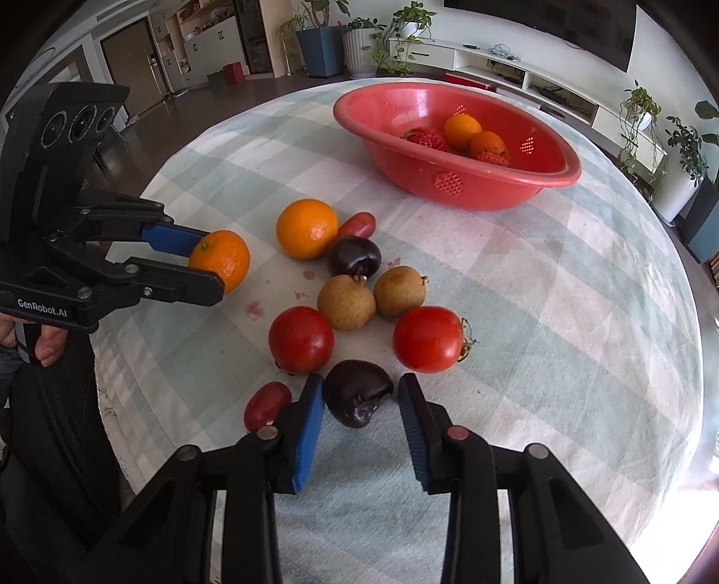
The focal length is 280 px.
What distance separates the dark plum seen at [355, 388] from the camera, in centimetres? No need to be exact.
about 11 centimetres

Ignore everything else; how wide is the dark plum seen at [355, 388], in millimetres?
about 25 millimetres

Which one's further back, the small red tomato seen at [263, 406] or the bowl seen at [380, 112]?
the bowl

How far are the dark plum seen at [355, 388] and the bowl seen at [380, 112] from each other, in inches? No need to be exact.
about 9 inches

